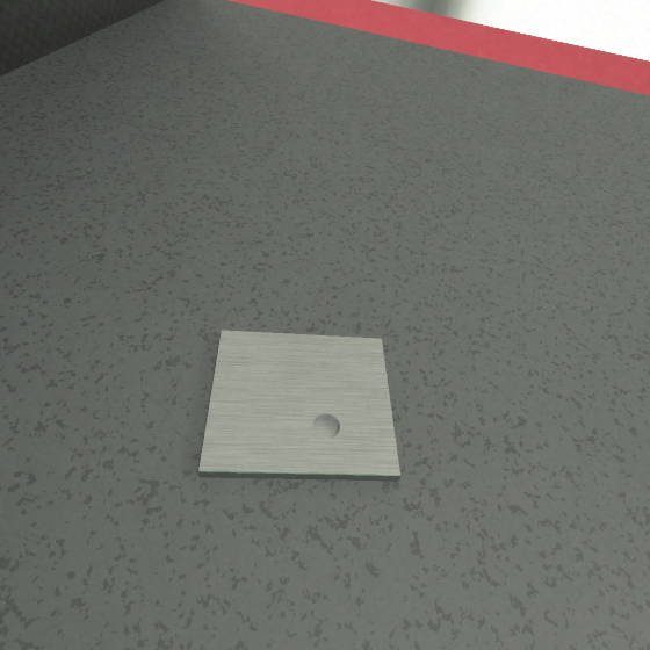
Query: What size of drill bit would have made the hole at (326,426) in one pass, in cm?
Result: 2.0
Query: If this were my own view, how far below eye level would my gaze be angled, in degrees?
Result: 49
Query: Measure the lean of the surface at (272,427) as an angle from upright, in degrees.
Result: 90
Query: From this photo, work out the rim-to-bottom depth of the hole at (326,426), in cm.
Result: 0.8
